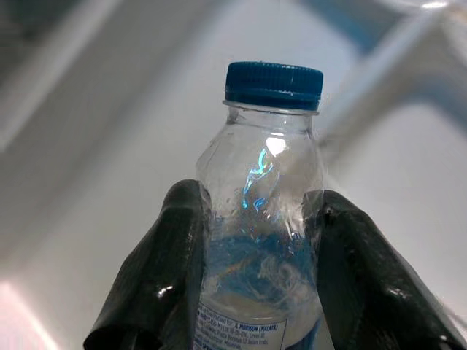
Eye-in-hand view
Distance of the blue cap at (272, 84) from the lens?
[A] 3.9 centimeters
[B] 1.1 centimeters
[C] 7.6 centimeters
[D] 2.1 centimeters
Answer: C
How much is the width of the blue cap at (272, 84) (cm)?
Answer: 1.1 centimeters
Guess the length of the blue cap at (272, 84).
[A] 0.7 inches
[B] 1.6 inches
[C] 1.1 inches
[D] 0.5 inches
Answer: C
